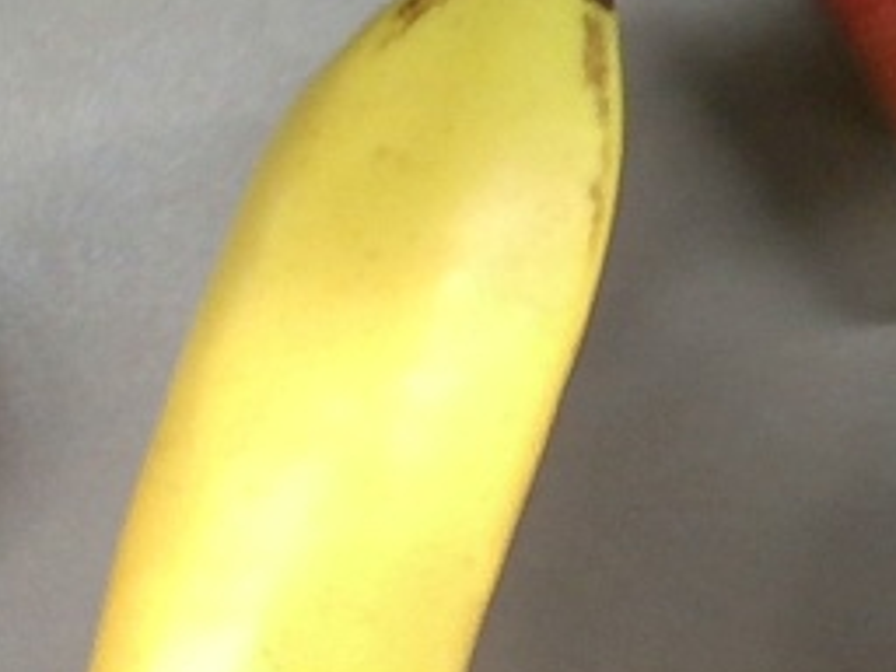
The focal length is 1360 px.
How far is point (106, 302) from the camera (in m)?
0.24
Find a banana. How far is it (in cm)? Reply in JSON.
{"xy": [372, 369], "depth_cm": 12.1}
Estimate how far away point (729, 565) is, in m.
0.24
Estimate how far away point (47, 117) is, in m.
0.23
